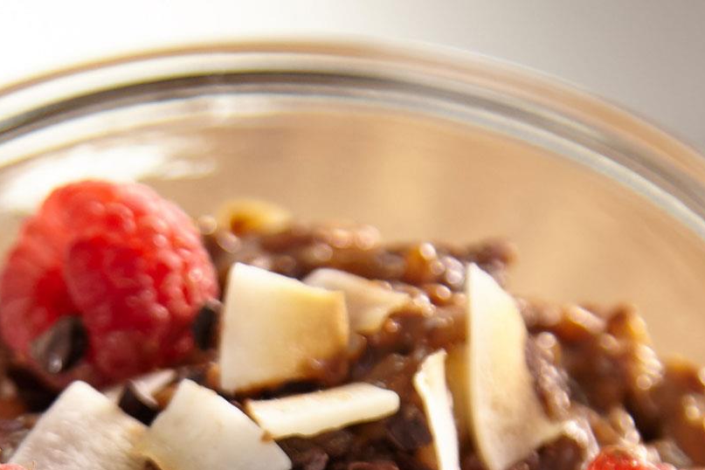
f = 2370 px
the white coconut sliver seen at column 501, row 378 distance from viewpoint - 9.0 inches
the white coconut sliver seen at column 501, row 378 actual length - 0.8 inches
